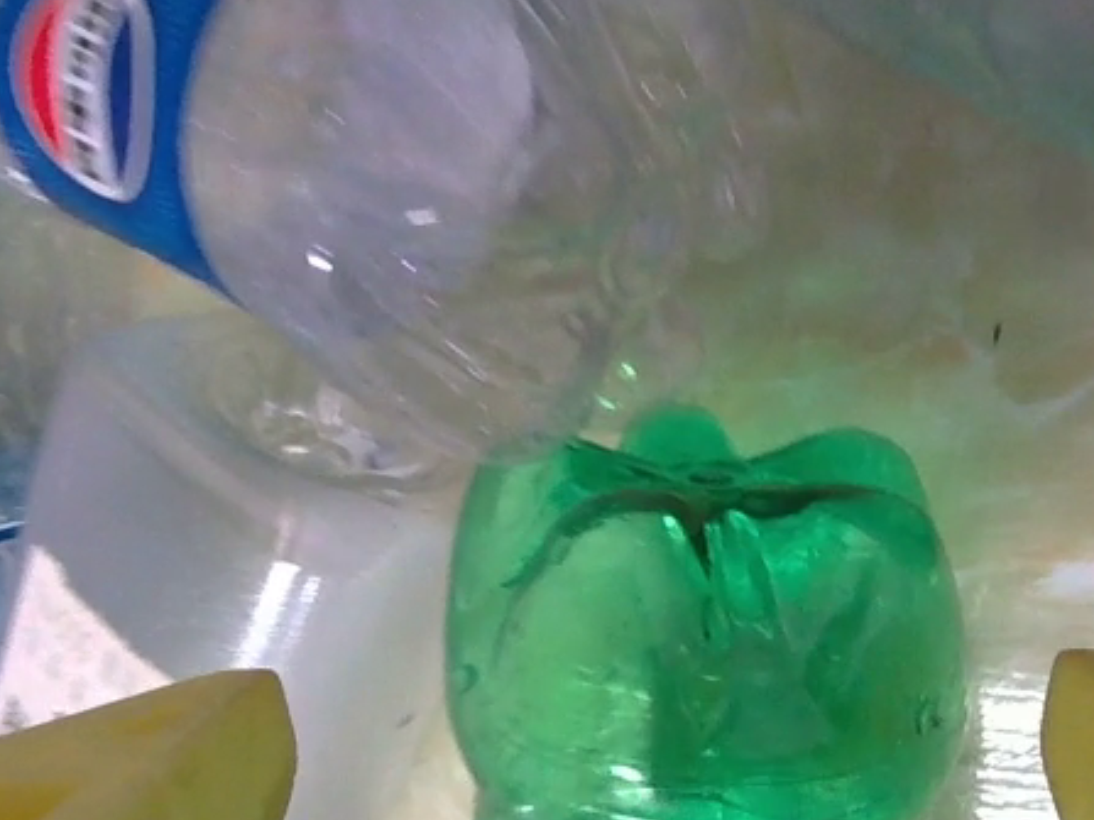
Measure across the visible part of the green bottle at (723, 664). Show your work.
True span ≈ 5.6 cm
Endpoints: (451, 664), (963, 664)
Apparent span = 963 - 451 = 512 px
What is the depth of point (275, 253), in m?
0.100
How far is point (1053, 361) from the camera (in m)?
0.125
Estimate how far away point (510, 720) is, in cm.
9.9
